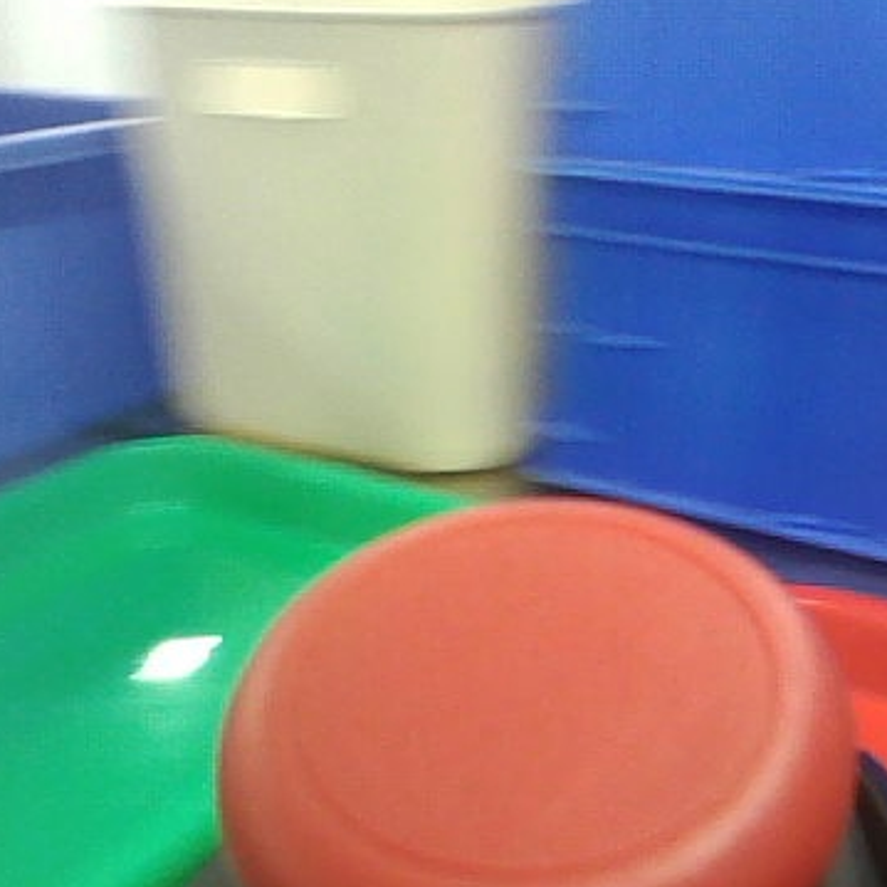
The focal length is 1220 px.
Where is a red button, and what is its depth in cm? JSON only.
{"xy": [542, 764], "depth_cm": 7.3}
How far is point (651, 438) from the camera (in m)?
0.60
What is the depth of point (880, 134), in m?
0.49
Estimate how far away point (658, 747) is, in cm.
7.5
